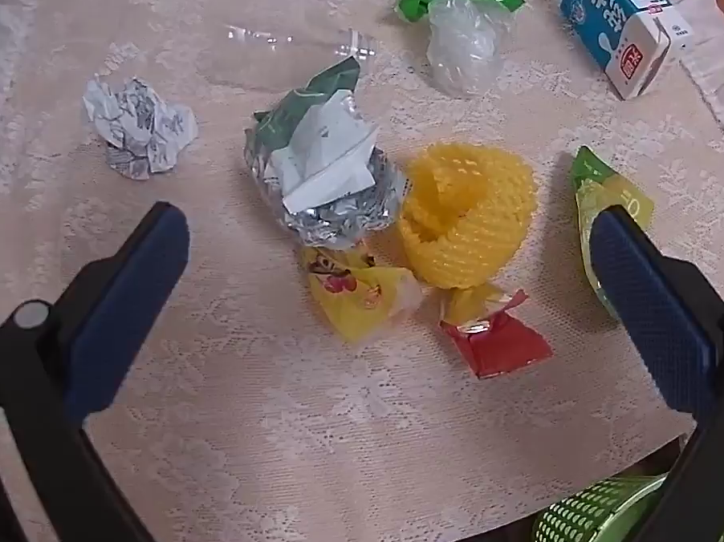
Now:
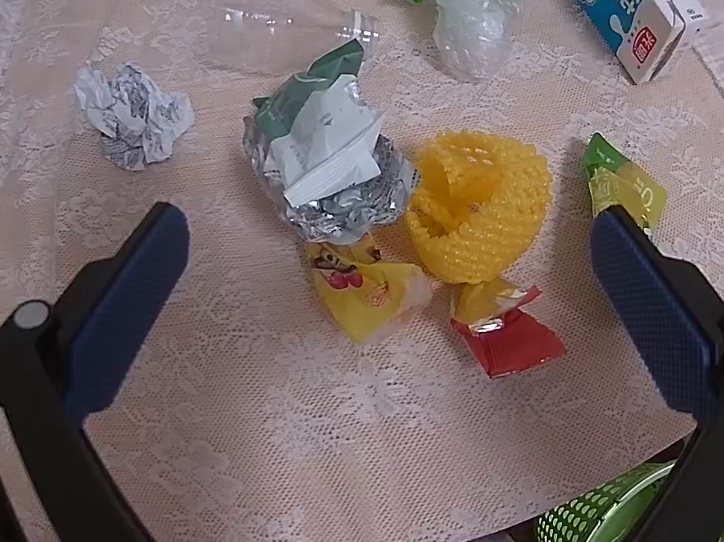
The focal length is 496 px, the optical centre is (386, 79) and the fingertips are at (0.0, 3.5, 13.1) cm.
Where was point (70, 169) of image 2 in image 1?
[76, 178]
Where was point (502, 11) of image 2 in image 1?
[493, 30]
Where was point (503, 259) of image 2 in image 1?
[490, 264]
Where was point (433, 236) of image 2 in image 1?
[423, 242]
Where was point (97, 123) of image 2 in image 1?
[104, 133]
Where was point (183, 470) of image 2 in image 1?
[181, 467]
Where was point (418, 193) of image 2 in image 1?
[410, 202]
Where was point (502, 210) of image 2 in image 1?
[488, 216]
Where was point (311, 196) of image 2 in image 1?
[308, 203]
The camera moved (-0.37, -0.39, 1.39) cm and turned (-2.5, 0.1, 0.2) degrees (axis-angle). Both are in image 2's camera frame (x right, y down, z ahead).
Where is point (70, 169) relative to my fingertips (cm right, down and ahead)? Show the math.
Match in image 1: (76, 178)
Lens distortion: too large to triangulate
Estimated depth ≈ 28.1 cm
Right of the camera ≈ -21.3 cm
Down from the camera ≈ 6.1 cm
Offset = (right, down, depth) - fingertips = (-21.3, 6.1, 28.1) - (0.0, 3.5, 13.1) = (-21.3, 2.6, 15.0) cm
If I closed now, would that point be between the fingertips? no
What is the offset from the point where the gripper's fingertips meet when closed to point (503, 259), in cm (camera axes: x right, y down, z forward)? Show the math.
Match in image 1: (490, 264)
Lens distortion: large, but it mostly cancels out here
With the camera's turn undone = (490, 264) rotated by (2.5, -0.1, -0.2) degrees = (488, 239)
Disparity in y = 239 - 259 = -20 px
Pixels from centre = 239 - 79 = 160 px
Depth = (focal length · move down - pixels from centre · move ahead) / disparity = (496 · (-0.39) - 160 · 1.39) / (-20) = (-193.44 - 222.4) / (-20) = -415.84 / (-20) = 20.8 cm
Right of the camera ≈ 5.3 cm
Down from the camera ≈ 8.1 cm
Offset = (right, down, depth) - fingertips = (5.3, 8.1, 20.8) - (0.0, 3.5, 13.1) = (5.3, 4.6, 7.7) cm
If I closed now, would that point be between the fingertips? no
